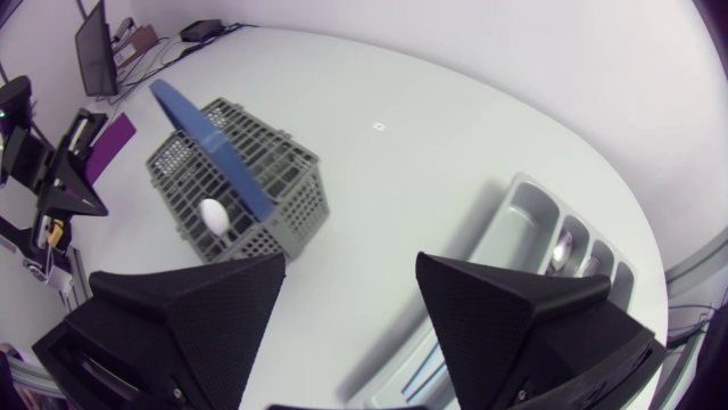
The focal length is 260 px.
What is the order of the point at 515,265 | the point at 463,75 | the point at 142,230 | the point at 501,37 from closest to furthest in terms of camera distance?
1. the point at 515,265
2. the point at 142,230
3. the point at 501,37
4. the point at 463,75

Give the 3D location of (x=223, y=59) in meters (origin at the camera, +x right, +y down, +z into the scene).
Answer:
(-0.400, -0.406, 0.649)

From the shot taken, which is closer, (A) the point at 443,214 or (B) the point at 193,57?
(A) the point at 443,214

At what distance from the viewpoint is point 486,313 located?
5.8cm

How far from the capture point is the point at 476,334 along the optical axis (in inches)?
2.42

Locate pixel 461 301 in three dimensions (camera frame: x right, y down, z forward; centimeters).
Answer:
(3.4, 3.4, 7.2)

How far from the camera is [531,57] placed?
0.387 m

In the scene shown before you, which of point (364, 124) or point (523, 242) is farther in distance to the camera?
point (364, 124)

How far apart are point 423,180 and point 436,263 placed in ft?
0.955

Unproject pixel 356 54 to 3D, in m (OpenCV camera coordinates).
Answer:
(0.007, -0.339, 0.574)

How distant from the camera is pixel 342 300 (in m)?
0.287

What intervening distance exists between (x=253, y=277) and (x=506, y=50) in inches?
23.20

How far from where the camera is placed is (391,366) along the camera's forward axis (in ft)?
0.689

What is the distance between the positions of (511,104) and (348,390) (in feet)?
1.900

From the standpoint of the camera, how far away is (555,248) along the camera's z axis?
267 millimetres

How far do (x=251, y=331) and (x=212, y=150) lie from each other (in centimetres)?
11.8

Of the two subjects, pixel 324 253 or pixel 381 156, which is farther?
pixel 381 156

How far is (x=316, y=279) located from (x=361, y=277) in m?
0.054

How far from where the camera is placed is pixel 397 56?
0.559 metres

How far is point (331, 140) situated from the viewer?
422mm

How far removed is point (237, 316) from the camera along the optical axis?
66mm

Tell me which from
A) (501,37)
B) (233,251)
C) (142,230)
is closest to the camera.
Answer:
(233,251)

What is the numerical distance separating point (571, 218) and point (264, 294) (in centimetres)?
36.8
